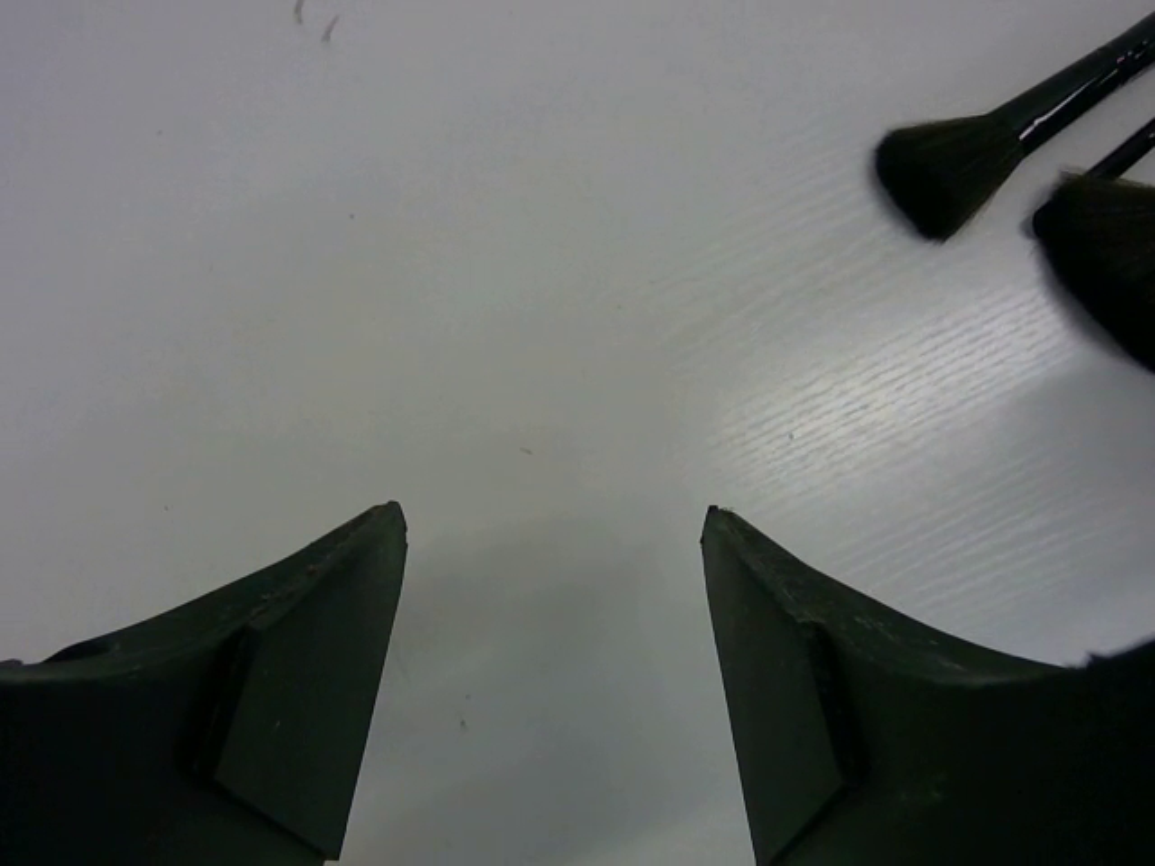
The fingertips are 0.09 m off the tabletop.
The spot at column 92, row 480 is 0.00 m above the tabletop.
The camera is 0.24 m above the tabletop.
